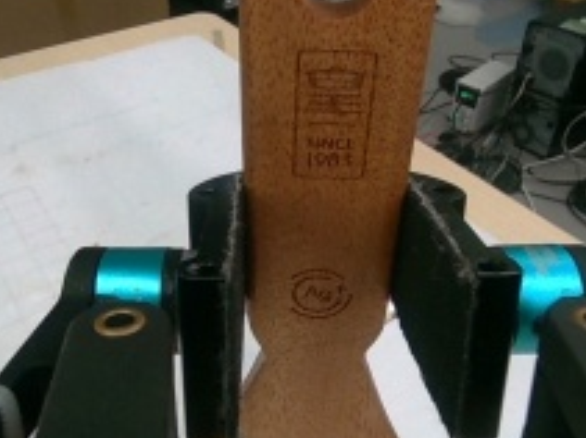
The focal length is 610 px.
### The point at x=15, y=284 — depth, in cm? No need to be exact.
39 centimetres.

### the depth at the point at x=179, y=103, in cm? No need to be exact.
59 centimetres.

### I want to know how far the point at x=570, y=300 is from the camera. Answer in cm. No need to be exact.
7 centimetres.

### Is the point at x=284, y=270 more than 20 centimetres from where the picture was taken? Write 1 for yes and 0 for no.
0

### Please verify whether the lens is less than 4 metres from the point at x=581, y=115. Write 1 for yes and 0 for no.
1

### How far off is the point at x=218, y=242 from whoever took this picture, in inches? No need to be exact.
3 inches.

